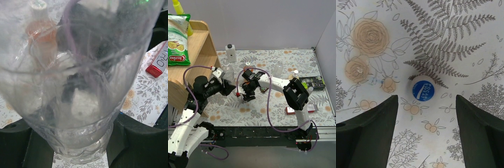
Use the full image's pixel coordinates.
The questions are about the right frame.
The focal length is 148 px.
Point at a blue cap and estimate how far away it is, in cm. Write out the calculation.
Pixel: (423, 90)
Endpoints: (412, 90), (434, 90)
Size in pixels = 434 - 412 = 22 px
Physical size ≈ 2.5 cm
Depth = focal length * physical size / size in pixels = 148 * 2.5 / 22 = 16.8 cm
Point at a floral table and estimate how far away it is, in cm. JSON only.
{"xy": [484, 21], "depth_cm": 16.5}
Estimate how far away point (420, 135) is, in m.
0.194
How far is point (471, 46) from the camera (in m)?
0.171
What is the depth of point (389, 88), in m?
0.176
